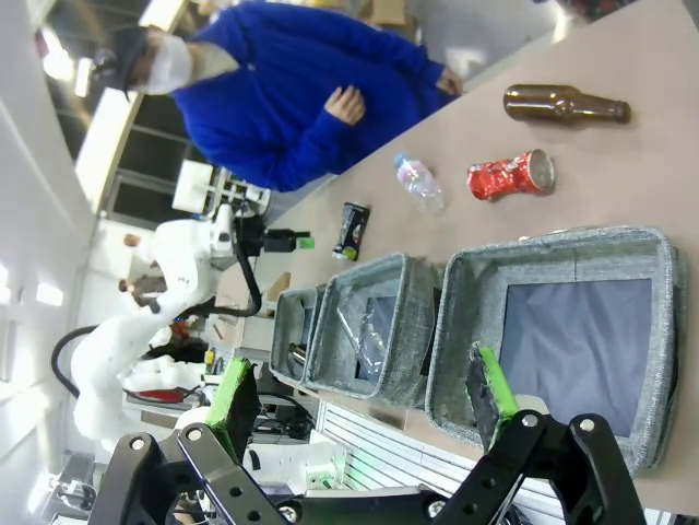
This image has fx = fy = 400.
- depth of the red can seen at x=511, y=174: 0.47 metres
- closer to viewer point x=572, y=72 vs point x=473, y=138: Point x=572, y=72
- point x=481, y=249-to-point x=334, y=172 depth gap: 0.62 metres
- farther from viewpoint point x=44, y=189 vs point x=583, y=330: Point x=44, y=189
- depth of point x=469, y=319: 0.50 metres
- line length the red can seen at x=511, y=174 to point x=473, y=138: 0.17 metres
